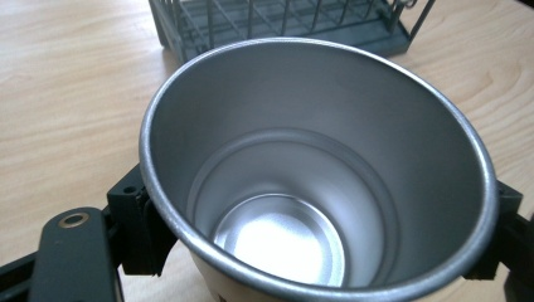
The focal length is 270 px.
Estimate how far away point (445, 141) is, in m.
0.080
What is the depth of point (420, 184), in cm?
8.7
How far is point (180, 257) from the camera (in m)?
0.152
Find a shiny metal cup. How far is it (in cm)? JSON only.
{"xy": [318, 169], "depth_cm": 12.3}
